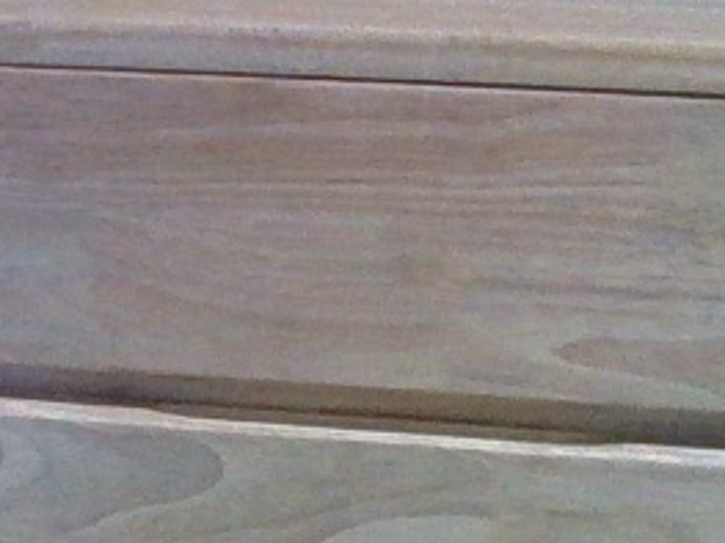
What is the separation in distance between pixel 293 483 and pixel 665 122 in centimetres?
20.8

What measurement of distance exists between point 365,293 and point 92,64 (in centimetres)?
13.1

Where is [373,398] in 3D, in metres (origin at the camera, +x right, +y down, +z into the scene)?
(0.003, 0.051, 0.445)

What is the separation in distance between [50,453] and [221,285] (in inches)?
4.64

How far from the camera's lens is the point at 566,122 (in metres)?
0.378

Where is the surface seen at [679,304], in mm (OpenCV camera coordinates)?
(113, 12, 417)

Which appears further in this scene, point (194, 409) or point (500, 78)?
point (194, 409)

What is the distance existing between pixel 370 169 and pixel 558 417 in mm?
136

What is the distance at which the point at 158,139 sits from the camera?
1.241 feet

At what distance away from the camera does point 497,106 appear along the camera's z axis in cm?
37.4

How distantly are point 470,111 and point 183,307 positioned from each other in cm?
13.1

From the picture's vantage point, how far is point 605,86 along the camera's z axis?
0.371 meters

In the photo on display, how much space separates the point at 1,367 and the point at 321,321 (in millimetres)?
135

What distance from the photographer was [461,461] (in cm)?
45.8

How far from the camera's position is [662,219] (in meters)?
0.398

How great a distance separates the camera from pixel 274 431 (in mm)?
452

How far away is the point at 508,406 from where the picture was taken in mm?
447

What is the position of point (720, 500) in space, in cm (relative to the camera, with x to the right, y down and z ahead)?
(14.3, 9.3, 46.8)

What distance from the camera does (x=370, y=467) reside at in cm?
46.0

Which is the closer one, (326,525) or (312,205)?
(312,205)

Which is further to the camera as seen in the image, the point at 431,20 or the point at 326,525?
the point at 326,525
